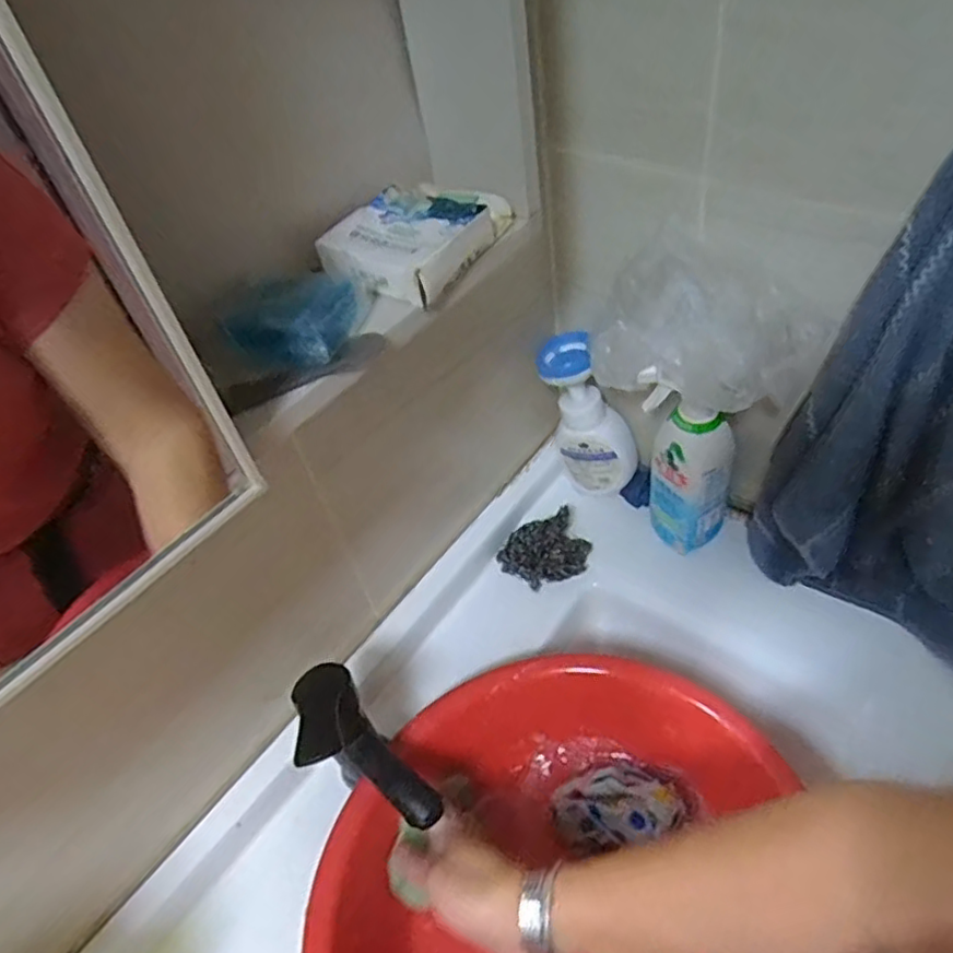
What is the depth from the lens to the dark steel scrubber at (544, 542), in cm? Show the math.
Opposite edges: (506, 573), (581, 537)
Actual span parallel to the image plane ≈ 8.3 cm
Span in pixels = sqrt((581 - 506)^2 + (573 - 537)^2) = 83 px
Focal length ≈ 700 px
Depth = focal length * actual span / span in pixels = 700 * 8.3 / 83 = 70.0 cm
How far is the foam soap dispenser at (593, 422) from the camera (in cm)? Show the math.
Opposite edges: (550, 339), (619, 492)
Actual span parallel to the image plane ≈ 17.2 cm
Span in pixels = sqrt((619 - 550)^2 + (492 - 339)^2) = 168 px
Depth = focal length * actual span / span in pixels = 700 * 17.2 / 168 = 71.7 cm
